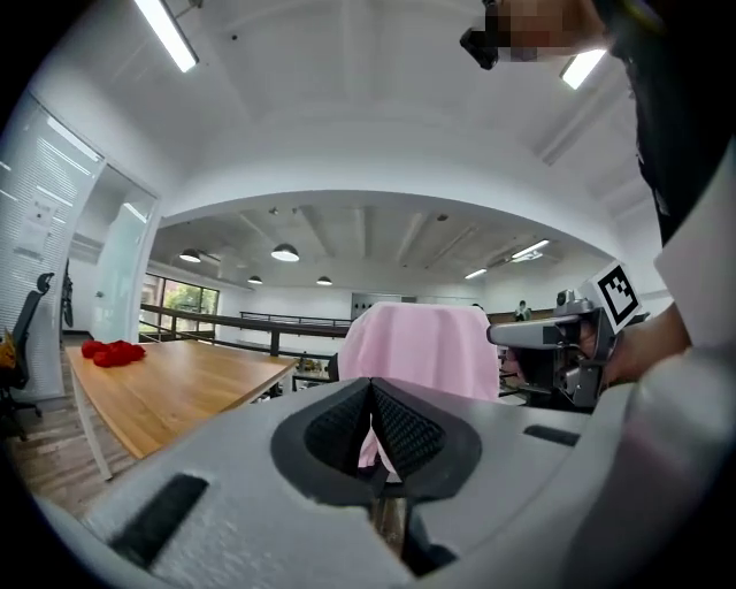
[request] Need depth of the point at <495, 198> from the camera. [metres] Just the number.
[reply] 1.49
[request] Point to the pink garment.
[reply] <424, 351>
